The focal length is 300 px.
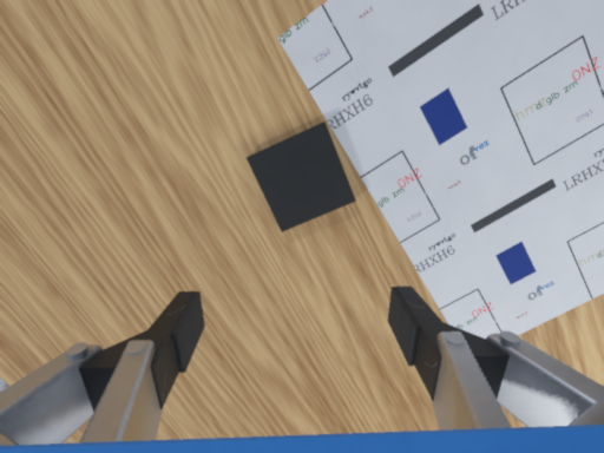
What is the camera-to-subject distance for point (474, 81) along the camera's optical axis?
19.9cm

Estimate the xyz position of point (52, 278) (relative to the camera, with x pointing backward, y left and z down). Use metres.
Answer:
(-0.242, 0.203, 0.043)

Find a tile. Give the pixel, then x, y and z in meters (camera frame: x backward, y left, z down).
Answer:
(302, 177), at (-0.211, 0.000, -0.035)

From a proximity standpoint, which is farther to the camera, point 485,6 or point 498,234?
point 498,234

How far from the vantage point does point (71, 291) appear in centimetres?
24.5

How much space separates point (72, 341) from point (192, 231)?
0.502 feet

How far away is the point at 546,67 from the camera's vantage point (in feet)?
0.643

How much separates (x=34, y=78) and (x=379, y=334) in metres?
0.317

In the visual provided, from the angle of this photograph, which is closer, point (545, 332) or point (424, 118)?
point (424, 118)

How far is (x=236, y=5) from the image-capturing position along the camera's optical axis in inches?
7.38

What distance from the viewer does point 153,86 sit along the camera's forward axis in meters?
0.201

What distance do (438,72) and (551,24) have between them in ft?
0.242

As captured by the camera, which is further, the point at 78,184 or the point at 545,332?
the point at 545,332

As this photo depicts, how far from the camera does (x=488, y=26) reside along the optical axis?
0.189m

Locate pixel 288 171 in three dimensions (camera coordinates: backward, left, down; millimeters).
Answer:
(-210, 10, -39)

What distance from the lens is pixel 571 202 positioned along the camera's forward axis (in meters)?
0.221

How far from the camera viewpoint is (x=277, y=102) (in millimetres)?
203

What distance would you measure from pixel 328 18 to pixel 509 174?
166 millimetres
